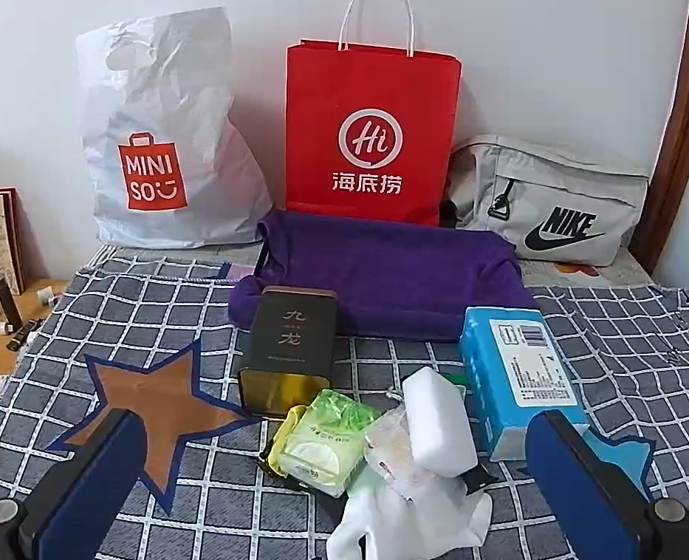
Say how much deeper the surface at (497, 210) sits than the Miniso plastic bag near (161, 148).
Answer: 15.7cm
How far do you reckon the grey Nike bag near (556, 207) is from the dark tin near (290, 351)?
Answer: 47.1cm
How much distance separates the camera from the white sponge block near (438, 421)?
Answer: 32.7cm
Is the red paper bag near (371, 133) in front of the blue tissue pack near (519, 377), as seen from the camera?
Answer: no
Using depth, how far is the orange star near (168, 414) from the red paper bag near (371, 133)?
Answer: 42.7cm
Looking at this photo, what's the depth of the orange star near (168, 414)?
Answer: 38.5cm
